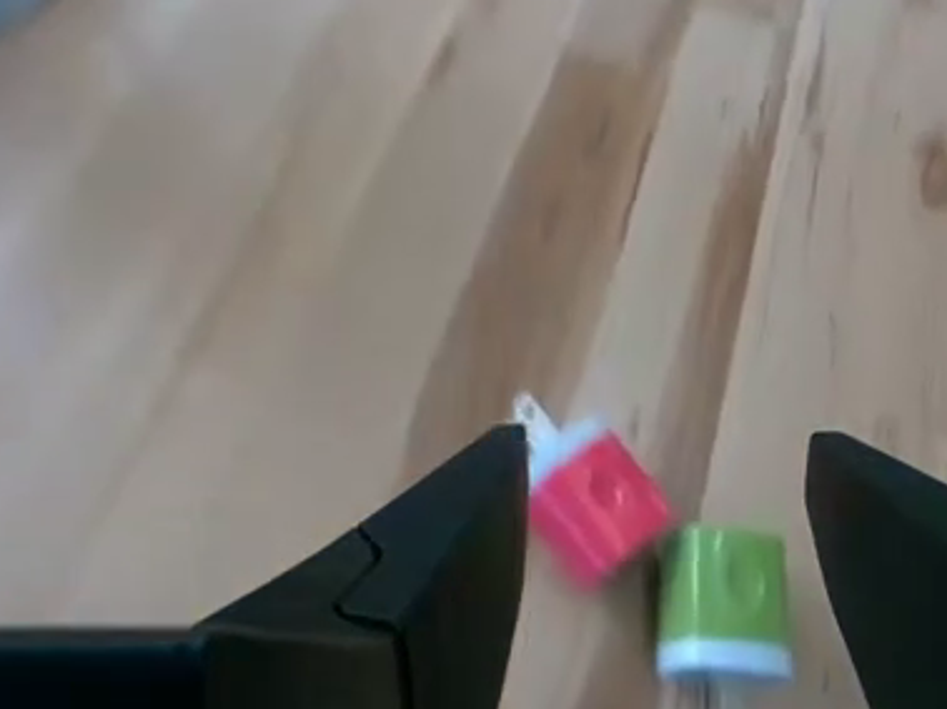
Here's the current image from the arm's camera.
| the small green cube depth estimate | 20 cm |
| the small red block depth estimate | 21 cm |
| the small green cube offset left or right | 2 cm right |
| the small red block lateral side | left |
